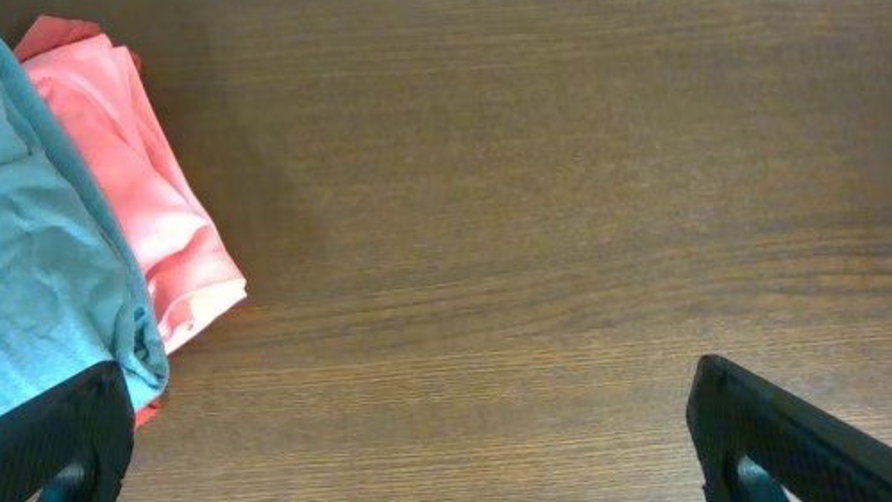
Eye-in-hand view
> On which side, left or right, of the fingers is the fabric at pixel 84,74?
Left.
> Advance the TCP 300 millimetres along its approach direction: would it remain short of the fabric at pixel 84,74? (Y/N)
N.
